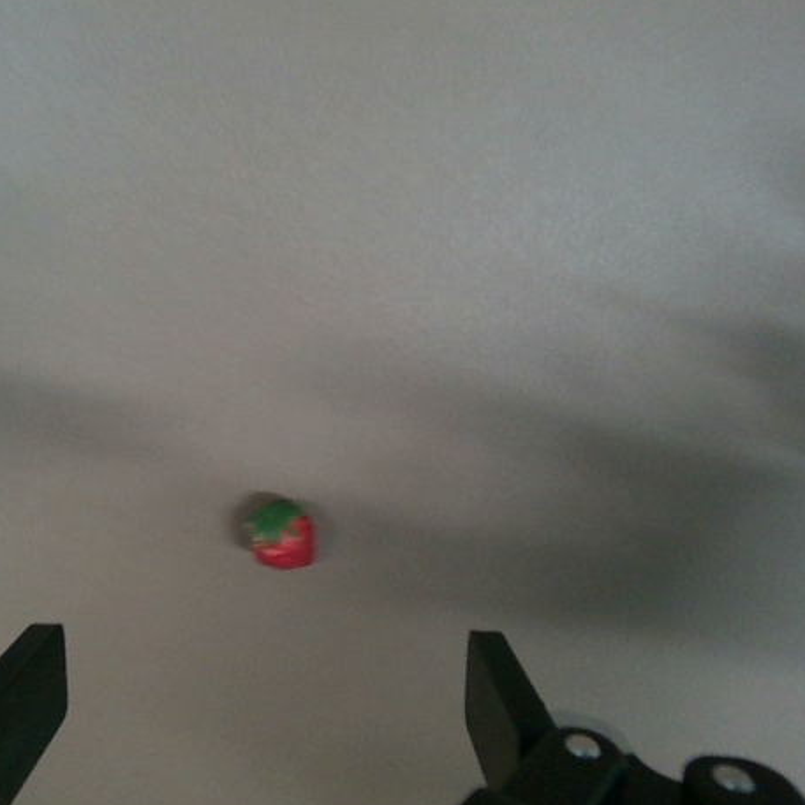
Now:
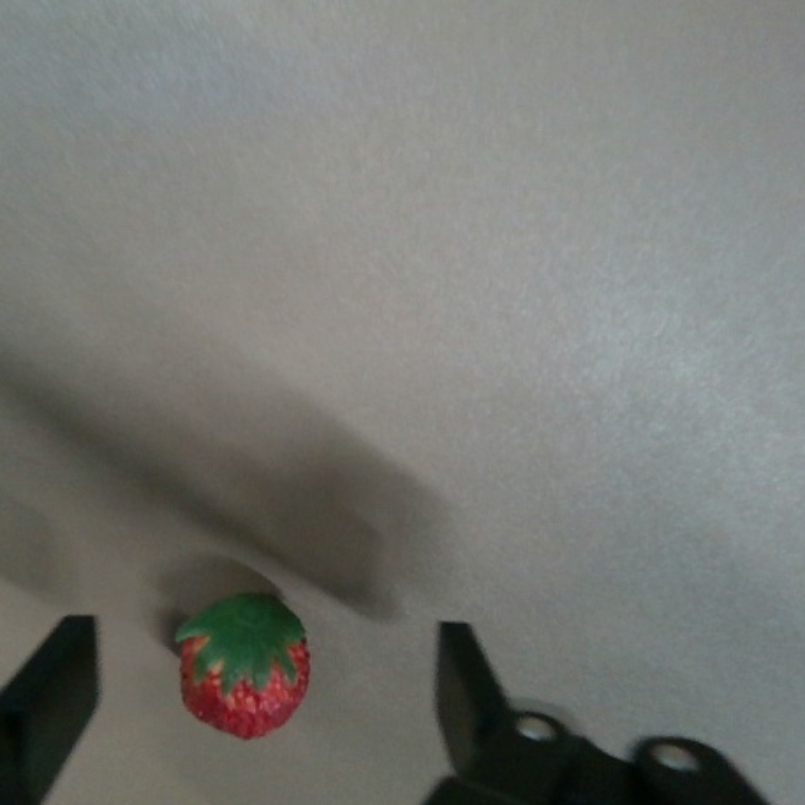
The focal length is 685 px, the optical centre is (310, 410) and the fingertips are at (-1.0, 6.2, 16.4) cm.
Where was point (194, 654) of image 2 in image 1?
[249, 534]
